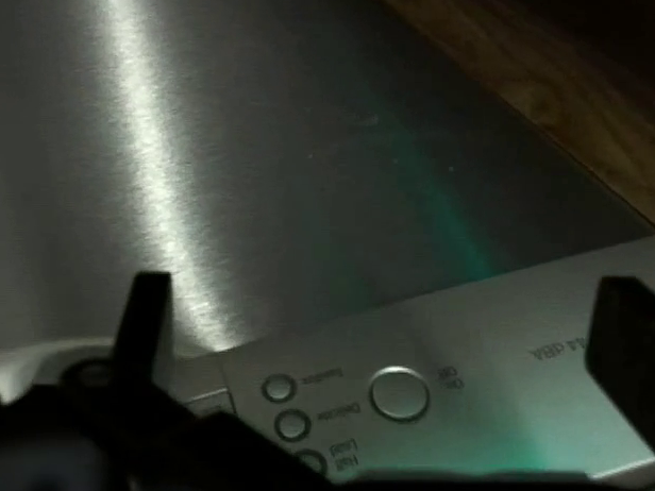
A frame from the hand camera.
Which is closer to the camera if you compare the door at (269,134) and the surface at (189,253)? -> surface at (189,253)
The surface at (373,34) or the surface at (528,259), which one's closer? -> surface at (528,259)
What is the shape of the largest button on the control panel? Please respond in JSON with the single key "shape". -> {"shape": "round"}
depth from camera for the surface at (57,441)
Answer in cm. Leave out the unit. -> 10.8
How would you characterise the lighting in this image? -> Dim, with a bright streak of reflection.
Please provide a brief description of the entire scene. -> The image shows a close view of a brushed metal appliance front with a silver control panel bearing several buttons and printed labels, which appear upside down. Dark gripper fingers intrude at the lower left and right edges, and a brown wood-grained surface is visible at the upper right. A bright streak and a faint green glow are reflected on the metal.
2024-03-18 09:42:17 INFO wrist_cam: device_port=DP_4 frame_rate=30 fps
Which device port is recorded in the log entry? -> The recorded device port is DP_4.
